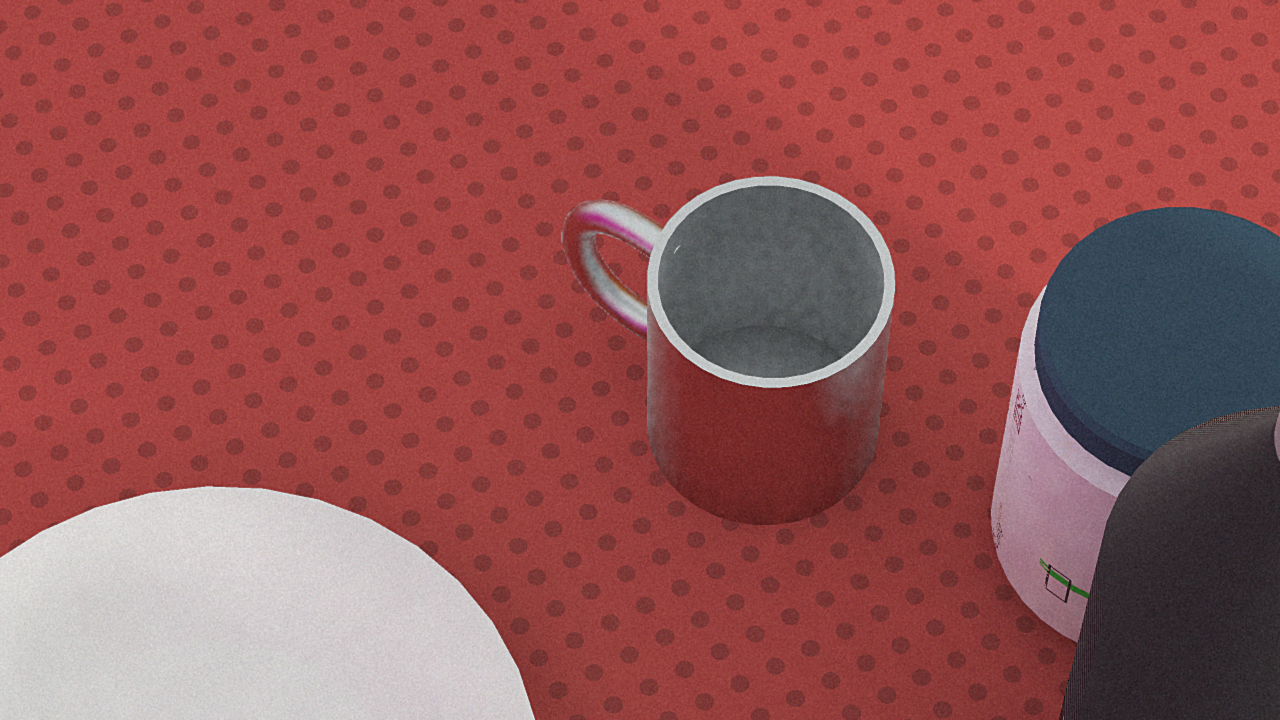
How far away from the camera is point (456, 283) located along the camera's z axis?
109.6 cm

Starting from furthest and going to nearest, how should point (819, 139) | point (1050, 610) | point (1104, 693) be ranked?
point (819, 139), point (1050, 610), point (1104, 693)

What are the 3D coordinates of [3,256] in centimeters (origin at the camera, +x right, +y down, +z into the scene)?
(-19.7, -3.2, 110.2)

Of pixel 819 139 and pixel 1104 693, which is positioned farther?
pixel 819 139

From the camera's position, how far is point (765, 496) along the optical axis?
3.407 ft

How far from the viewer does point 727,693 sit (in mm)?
1026

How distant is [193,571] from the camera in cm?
103.2

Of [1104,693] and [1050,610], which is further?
[1050,610]

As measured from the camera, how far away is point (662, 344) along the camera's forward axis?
0.999 metres

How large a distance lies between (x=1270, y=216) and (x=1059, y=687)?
17.8 cm

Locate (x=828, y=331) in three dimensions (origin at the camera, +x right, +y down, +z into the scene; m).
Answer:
(0.057, -0.009, 1.073)

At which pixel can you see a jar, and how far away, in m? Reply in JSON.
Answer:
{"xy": [1126, 382], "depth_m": 0.945}

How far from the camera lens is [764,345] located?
1080 millimetres

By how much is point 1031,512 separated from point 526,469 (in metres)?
0.159

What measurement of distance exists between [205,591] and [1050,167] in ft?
0.975

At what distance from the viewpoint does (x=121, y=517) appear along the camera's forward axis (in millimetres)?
1031

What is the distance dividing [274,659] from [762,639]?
141mm

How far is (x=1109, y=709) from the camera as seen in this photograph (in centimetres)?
79.9
